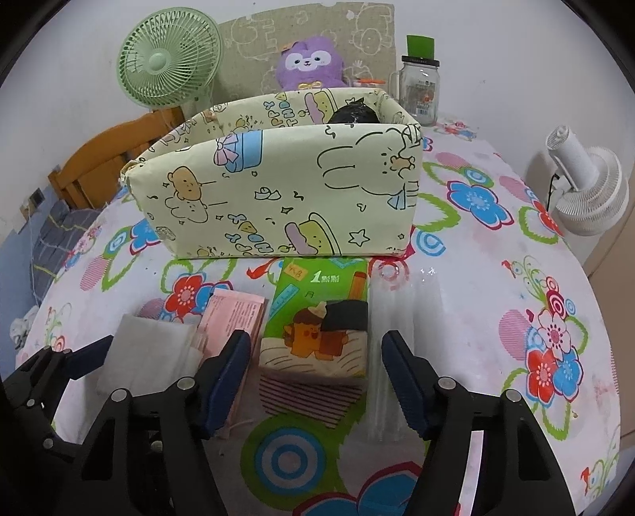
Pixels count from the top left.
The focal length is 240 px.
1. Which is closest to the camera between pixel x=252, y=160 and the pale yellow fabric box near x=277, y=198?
pixel x=252, y=160
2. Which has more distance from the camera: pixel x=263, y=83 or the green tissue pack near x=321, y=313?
pixel x=263, y=83
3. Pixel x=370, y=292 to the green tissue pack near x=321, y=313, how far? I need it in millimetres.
47
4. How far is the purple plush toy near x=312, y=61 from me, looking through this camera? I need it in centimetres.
33.5
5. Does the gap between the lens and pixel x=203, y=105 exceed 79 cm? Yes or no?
No
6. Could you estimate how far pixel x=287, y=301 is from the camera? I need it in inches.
5.1
